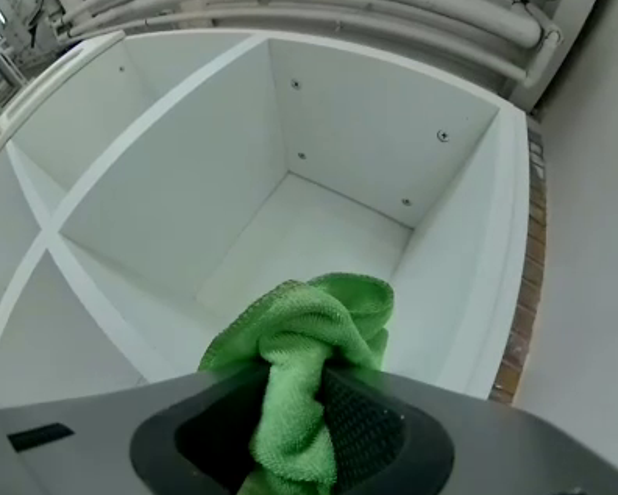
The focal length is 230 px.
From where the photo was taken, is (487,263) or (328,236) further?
(328,236)

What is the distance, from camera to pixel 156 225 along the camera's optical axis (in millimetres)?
225

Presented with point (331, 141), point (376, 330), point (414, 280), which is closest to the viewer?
point (376, 330)

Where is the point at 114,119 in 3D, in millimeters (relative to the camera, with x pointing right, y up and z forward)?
(-450, 300, 412)

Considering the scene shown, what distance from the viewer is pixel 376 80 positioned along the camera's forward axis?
0.216 meters

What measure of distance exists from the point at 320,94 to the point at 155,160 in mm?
205

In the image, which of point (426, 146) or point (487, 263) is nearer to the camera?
point (487, 263)

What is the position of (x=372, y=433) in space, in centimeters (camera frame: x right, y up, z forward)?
(2.2, -6.4, 6.8)

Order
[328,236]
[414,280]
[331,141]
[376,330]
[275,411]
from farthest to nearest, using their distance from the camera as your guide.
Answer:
[328,236] > [331,141] > [414,280] > [376,330] > [275,411]

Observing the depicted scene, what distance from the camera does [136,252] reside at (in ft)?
0.697

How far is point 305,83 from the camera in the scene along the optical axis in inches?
10.17

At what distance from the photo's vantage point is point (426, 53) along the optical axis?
2.121 ft

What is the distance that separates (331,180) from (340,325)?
0.334m

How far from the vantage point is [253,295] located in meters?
0.353

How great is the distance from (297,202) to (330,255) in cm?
11.4

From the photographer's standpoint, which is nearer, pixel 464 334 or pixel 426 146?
pixel 464 334

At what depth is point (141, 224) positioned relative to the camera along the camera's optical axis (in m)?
0.205

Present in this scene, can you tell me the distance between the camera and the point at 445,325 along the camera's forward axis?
0.414 ft

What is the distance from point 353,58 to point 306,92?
8.0 cm

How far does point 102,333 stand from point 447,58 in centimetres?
121.2

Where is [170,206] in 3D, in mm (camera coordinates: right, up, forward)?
(-149, 44, 231)

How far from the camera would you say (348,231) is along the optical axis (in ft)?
1.273

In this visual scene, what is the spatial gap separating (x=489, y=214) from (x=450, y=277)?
51mm
